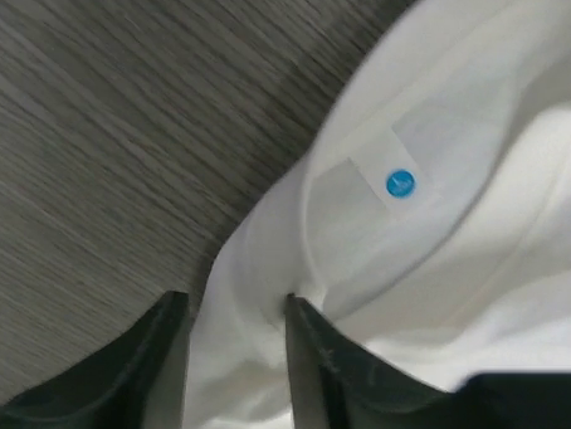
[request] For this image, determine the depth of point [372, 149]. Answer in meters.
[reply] 0.154 meters
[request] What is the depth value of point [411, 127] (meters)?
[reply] 0.153 meters
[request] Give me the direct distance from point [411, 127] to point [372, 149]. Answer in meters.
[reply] 0.013 meters
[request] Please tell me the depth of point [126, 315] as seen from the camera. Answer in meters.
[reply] 0.160 meters
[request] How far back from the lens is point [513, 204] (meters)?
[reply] 0.162 meters
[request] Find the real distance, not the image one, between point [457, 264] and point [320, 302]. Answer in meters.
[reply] 0.047 meters
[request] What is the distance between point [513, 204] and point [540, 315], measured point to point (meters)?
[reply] 0.038 meters
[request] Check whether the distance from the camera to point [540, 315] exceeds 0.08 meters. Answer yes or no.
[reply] yes
